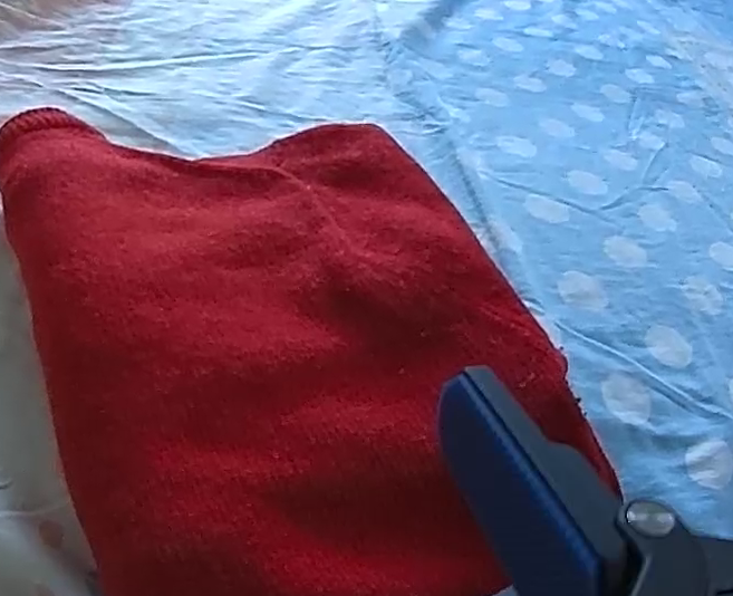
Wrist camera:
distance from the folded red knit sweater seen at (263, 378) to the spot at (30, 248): 0.095 metres
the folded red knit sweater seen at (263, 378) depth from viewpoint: 0.195 metres
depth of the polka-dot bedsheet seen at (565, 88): 0.541 metres
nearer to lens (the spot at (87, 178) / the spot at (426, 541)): the spot at (426, 541)
